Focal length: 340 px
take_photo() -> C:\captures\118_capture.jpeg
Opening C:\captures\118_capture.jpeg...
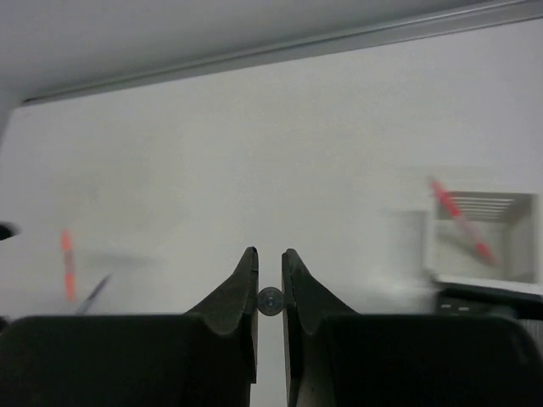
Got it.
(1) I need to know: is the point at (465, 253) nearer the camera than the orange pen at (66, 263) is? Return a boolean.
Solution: true
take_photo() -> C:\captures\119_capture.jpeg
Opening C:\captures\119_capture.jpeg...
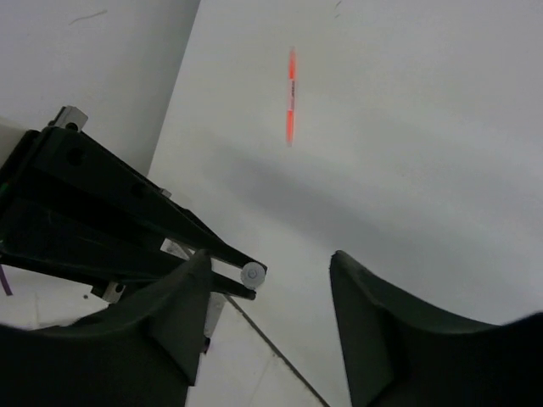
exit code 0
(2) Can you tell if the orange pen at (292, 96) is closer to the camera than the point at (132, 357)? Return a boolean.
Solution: false
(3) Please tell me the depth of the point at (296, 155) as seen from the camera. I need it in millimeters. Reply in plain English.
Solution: Looks like 493 millimetres.
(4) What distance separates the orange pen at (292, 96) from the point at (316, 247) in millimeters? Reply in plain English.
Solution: My estimate is 228 millimetres.
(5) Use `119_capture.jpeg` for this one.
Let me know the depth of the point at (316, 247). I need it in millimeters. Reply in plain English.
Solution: I'd estimate 463 millimetres.
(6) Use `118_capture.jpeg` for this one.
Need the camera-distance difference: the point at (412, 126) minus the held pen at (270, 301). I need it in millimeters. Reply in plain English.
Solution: By about 316 millimetres.
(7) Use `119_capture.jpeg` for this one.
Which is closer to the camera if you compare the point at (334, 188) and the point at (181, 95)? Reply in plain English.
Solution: The point at (334, 188), I think.
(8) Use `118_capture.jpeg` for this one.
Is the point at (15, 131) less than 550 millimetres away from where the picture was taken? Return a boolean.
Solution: false
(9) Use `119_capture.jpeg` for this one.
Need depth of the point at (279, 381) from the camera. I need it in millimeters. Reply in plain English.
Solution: Its depth is about 493 millimetres.
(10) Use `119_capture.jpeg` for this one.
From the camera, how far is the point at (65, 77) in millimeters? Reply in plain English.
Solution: About 651 millimetres.
